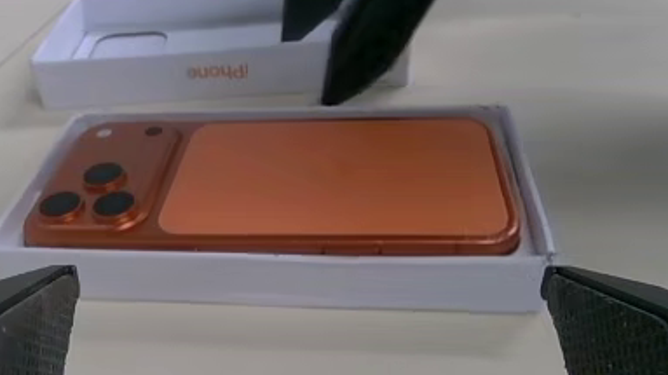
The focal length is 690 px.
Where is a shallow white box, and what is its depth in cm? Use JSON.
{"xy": [265, 279], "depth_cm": 20.5}
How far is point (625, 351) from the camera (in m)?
0.081
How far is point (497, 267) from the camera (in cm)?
19.2
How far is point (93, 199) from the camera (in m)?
0.229
